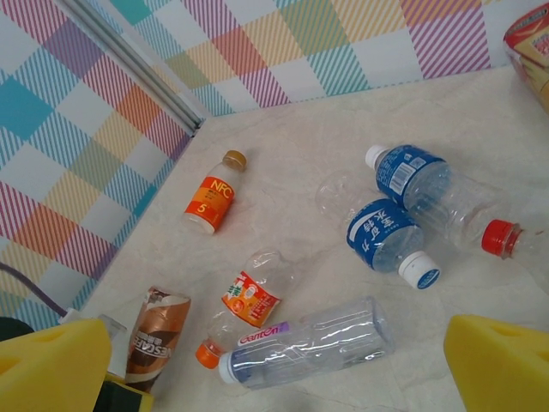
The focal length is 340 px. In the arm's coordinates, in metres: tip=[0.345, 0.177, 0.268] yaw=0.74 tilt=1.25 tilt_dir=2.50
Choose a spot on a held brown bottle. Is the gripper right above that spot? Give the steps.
Held brown bottle: pixel (158, 330)
Where the gripper would land: below the image
Offset right in the image: about -0.275 m
Offset up in the image: about 0.128 m
Image right, in the arm's axes = (cos(yaw), sin(yaw)) = (cos(0.74), sin(0.74)) = (0.738, 0.674)
Image up, in the arm's axes = (-sin(yaw), cos(yaw)) = (-0.674, 0.738)
Move = offset right * image right + offset up * image up = -0.275 * (0.738, 0.674) + 0.128 * (-0.674, 0.738) = (-0.289, -0.091) m
Target = tip + move = (0.345, 0.177) + (-0.289, -0.091) = (0.056, 0.086) m
Distance to move = sqrt((-0.289)^2 + (-0.091)^2) = 0.303 m
Lined up (within 0.02 m)? 0.303 >= 0.02, so no
